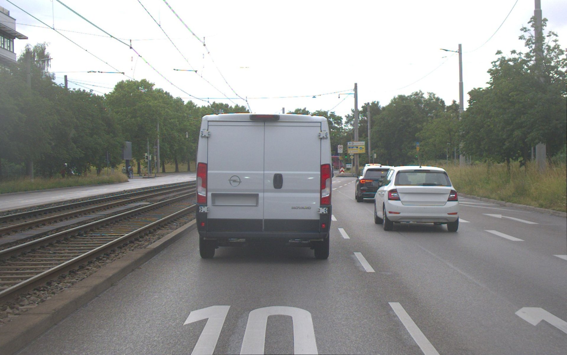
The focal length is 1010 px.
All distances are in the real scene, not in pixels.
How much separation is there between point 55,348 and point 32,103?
7333cm

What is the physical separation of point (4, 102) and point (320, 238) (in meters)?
63.0

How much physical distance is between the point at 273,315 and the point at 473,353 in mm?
2460

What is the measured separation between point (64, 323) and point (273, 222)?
17.9ft

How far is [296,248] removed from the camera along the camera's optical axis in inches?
596

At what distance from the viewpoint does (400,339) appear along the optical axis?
8.76m

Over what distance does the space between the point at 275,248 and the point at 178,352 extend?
7139mm

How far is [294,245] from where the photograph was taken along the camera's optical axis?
1447 cm

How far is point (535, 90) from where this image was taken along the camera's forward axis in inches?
1679

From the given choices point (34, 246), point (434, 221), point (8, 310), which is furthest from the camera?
point (434, 221)

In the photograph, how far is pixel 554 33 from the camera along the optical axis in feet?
135

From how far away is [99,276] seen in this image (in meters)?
12.7

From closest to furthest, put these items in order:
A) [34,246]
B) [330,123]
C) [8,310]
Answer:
[8,310] < [330,123] < [34,246]

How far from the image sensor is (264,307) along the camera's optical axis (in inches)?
414

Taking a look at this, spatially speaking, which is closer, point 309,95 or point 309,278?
point 309,278

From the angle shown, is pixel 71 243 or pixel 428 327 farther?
pixel 71 243

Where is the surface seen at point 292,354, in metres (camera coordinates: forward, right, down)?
(8.08, 0.09, 1.43)

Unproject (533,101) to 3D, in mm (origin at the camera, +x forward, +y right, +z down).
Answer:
(43076, 10714, -3078)

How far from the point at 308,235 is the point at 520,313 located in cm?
453

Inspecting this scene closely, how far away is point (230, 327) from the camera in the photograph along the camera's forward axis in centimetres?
931

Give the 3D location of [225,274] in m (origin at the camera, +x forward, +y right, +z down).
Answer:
(13.52, -0.75, 1.34)

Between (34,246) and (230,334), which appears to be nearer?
(230,334)

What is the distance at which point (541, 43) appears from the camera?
4110 cm
